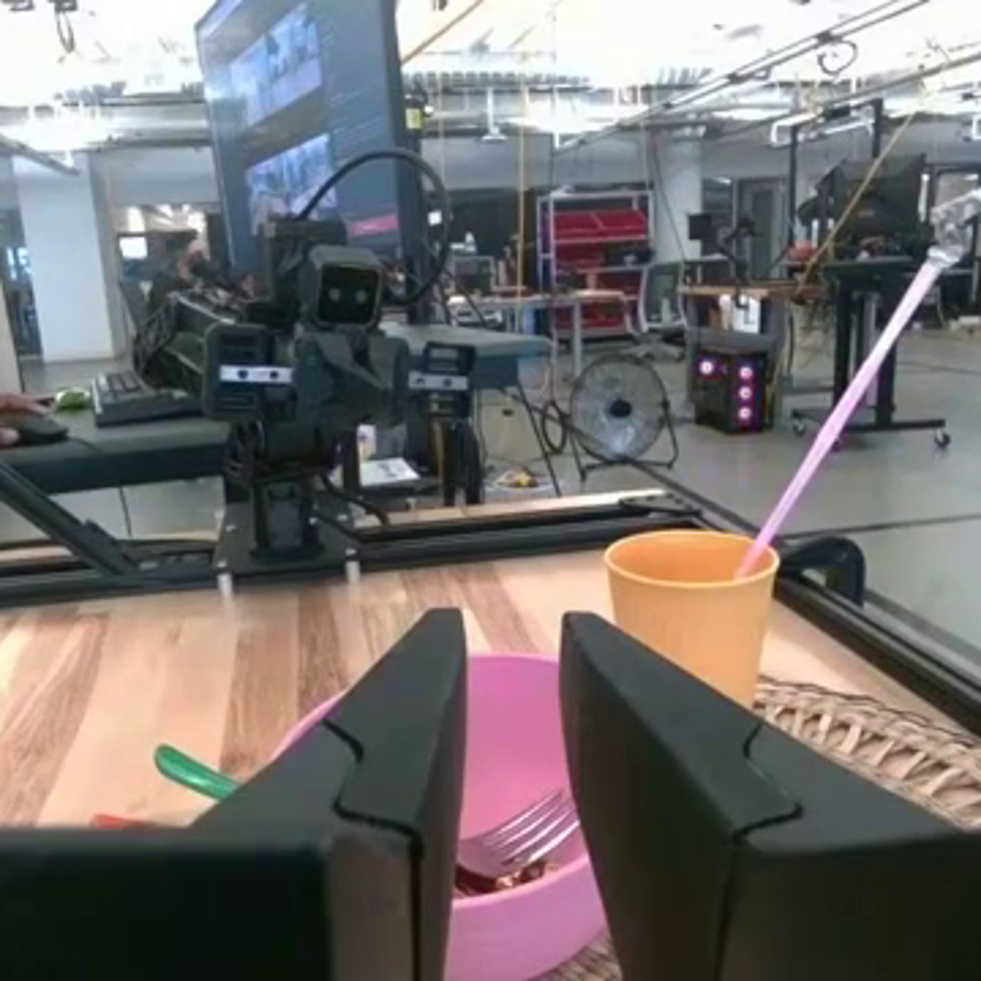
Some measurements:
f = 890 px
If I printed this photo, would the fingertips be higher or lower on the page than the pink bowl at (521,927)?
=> higher
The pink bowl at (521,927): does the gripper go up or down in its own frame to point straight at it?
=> down
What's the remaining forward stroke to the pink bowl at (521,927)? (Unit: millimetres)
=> 120
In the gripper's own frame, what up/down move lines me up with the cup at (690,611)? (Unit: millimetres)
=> down by 133
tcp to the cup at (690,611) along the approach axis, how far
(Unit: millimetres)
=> 258
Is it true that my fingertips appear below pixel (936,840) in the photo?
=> no
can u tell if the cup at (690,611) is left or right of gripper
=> right
